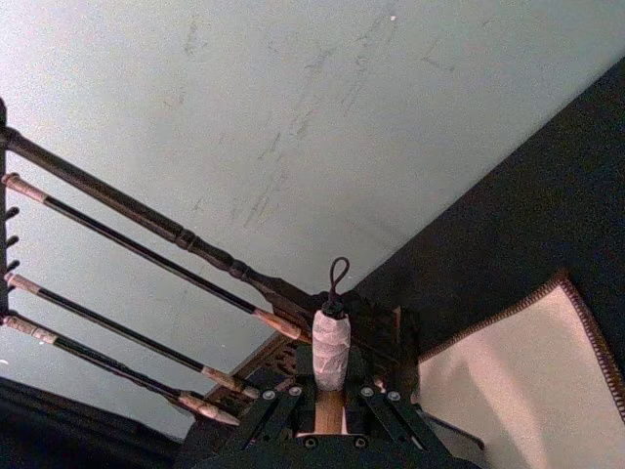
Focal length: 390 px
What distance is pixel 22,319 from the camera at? Its depth is about 14.8 inches.
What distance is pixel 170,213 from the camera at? Its depth is about 18.6 inches.
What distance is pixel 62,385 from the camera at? Its depth is about 35.9 inches.
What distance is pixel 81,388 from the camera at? Its depth is about 35.5 inches.
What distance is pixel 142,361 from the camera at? Its depth is about 30.0 inches.
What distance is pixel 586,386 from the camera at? Its depth is about 7.3 inches.
